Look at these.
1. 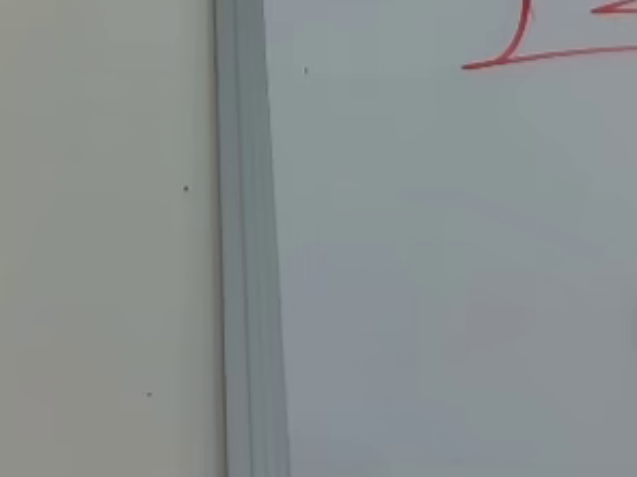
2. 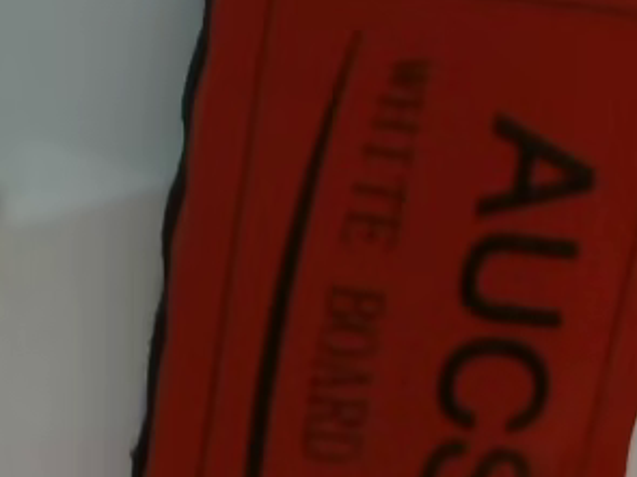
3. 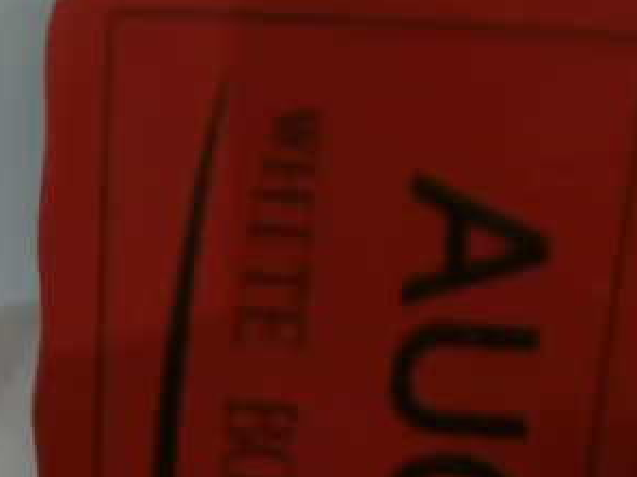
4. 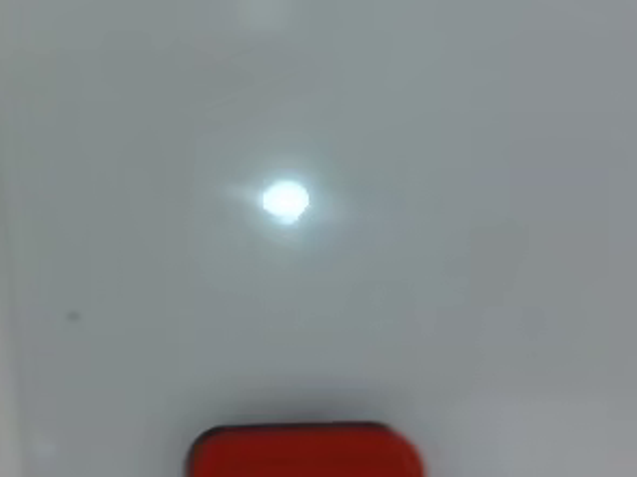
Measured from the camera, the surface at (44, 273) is 11.8 inches away.
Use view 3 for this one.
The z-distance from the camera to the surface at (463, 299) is 4.4 inches.
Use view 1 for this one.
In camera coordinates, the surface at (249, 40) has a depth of 16.8 inches.
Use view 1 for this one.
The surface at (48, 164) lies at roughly 15.5 inches from the camera.
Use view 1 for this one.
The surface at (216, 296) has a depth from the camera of 14.7 inches.
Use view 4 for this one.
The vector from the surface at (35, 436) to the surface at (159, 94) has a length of 3.3 inches.
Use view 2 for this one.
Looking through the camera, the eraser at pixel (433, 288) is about 5.7 inches away.
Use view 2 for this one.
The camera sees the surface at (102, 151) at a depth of 5.8 inches.
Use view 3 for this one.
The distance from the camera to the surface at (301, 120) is 4.2 inches.
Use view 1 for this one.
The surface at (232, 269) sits 14.9 inches from the camera.
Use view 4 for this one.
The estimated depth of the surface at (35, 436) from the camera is 11.7 inches.
